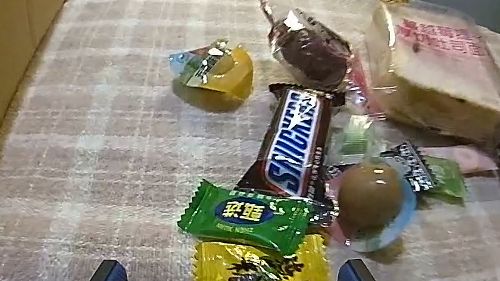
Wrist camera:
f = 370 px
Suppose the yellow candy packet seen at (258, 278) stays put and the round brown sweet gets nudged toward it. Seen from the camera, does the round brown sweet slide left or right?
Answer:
left
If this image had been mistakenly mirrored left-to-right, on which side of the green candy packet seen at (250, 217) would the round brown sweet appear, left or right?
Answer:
left
